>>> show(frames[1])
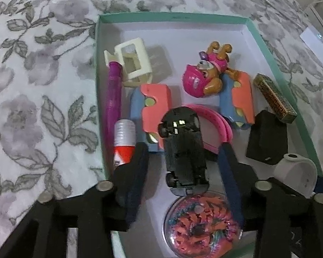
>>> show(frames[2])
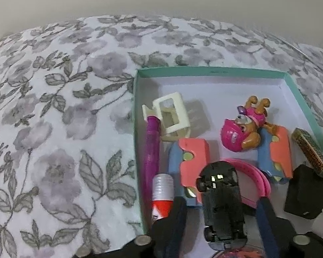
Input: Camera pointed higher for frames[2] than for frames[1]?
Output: yes
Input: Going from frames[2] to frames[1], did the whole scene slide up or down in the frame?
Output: up
